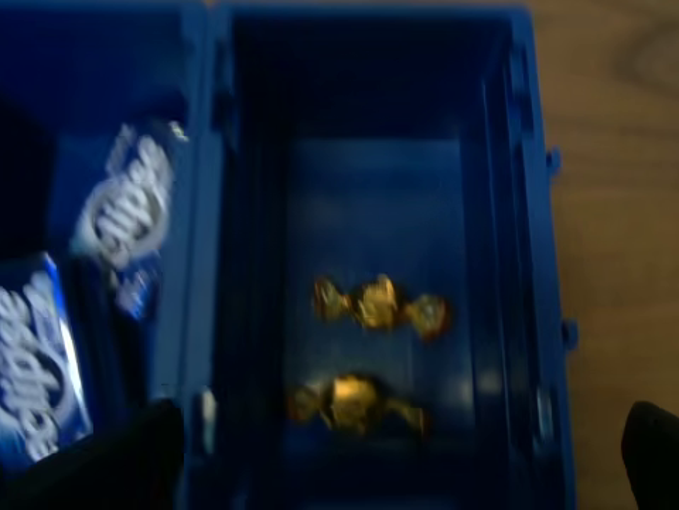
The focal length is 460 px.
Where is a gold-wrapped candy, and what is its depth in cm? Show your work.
Position in the image: (376, 303)
Opposite edges: (315, 289), (449, 317)
Apparent size = √((449 − 315)² + (317 − 289)²) = 137 px
Physical size ≈ 5.8 cm
Distance = focal length × physical size ÷ apparent size = 460 × 5.8 ÷ 137 = 19.5 cm
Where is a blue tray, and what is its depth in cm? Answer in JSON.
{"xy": [364, 169], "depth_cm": 21.4}
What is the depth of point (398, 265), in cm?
20.5
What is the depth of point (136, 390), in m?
0.175
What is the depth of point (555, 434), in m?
0.122
